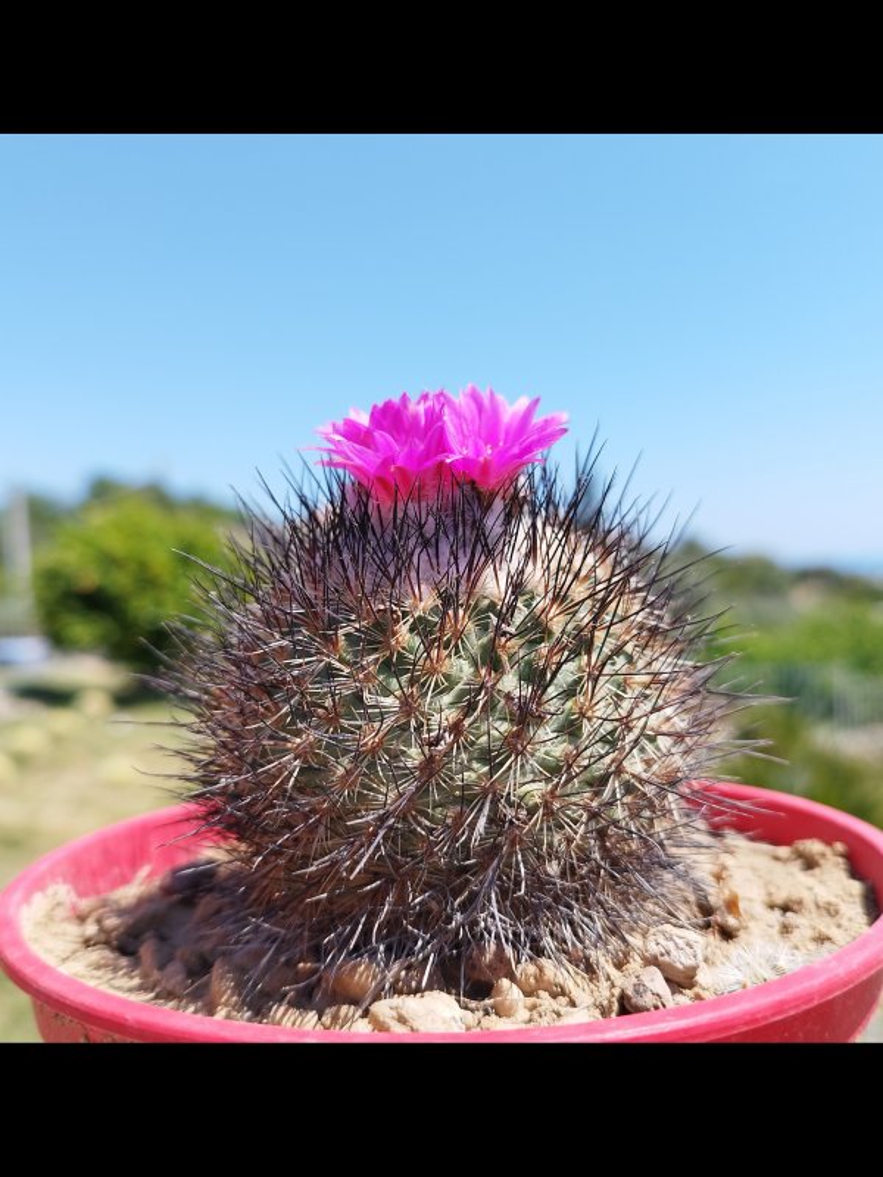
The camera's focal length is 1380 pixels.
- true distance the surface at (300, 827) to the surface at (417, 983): 3 centimeters
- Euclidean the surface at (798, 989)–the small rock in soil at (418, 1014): 6 centimeters
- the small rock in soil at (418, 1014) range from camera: 22 centimeters
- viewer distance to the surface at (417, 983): 23 centimeters
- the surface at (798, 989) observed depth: 21 centimeters
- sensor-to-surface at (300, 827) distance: 23 centimeters
